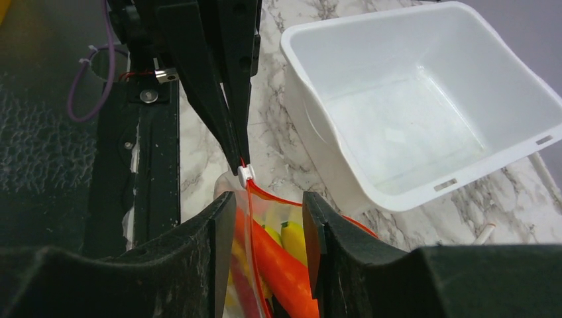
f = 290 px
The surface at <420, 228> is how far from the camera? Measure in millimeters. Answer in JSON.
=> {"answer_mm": 485}
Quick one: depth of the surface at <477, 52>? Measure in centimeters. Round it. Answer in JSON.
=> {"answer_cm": 55}
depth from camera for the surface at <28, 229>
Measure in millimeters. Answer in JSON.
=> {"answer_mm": 385}
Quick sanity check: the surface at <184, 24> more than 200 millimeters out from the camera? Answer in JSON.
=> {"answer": false}
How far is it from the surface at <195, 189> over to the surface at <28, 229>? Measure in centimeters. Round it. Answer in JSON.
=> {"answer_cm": 22}
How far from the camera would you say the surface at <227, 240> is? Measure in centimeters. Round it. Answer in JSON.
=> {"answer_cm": 12}
